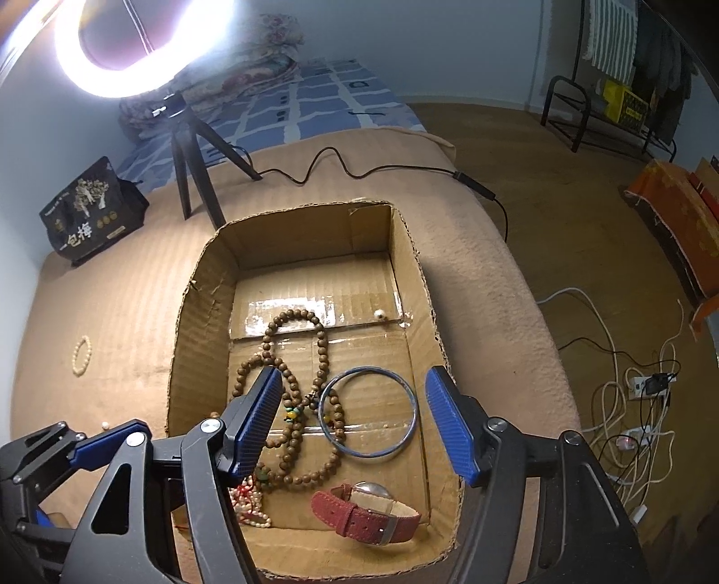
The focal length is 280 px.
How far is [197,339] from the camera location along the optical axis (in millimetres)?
190

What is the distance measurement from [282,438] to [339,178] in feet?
1.038

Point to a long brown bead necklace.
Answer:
[321, 342]

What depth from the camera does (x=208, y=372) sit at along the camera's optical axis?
192 millimetres

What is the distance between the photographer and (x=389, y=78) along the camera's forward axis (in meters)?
1.139

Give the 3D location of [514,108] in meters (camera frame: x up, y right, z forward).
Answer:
(1.236, 1.042, 1.250)

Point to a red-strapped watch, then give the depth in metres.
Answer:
(360, 517), 0.106 metres

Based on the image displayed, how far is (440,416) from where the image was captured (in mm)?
94

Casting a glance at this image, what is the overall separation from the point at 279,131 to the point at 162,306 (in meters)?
0.437

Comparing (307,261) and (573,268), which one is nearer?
(307,261)

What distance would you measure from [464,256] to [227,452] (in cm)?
26.4

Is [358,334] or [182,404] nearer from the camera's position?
[182,404]

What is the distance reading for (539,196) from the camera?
2.551ft

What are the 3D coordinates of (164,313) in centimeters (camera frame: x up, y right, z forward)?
(-1.7, -21.7, 26.2)

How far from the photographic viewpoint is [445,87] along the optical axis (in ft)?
3.901

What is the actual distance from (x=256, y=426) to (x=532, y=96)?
2104mm

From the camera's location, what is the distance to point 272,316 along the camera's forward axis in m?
0.235

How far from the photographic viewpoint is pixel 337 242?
0.251m

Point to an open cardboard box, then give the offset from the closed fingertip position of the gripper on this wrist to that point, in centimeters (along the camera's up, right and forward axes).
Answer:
(202, 288), offset (4.5, -12.7, 7.8)

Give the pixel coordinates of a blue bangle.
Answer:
(407, 431)

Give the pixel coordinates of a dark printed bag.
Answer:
[90, 211]

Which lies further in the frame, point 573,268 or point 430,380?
point 573,268

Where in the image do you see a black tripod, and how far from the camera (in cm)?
(193,171), 25.9 cm
